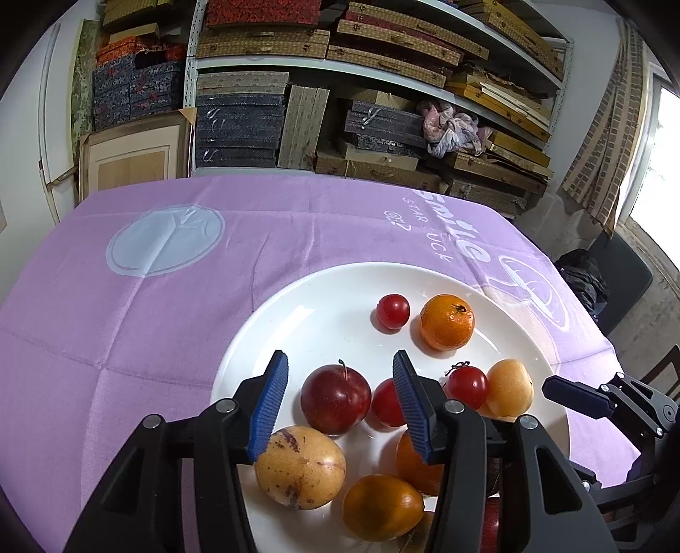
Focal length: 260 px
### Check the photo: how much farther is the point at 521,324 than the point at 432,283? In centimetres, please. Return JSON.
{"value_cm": 3.5}

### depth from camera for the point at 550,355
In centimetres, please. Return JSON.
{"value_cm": 23.2}

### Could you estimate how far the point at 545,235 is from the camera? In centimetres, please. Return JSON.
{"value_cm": 124.5}

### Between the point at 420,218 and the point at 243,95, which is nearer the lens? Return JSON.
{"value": "point at 420,218"}

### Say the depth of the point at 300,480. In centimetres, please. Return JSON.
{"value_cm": 9.0}

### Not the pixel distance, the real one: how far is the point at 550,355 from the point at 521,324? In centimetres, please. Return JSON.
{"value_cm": 5.8}

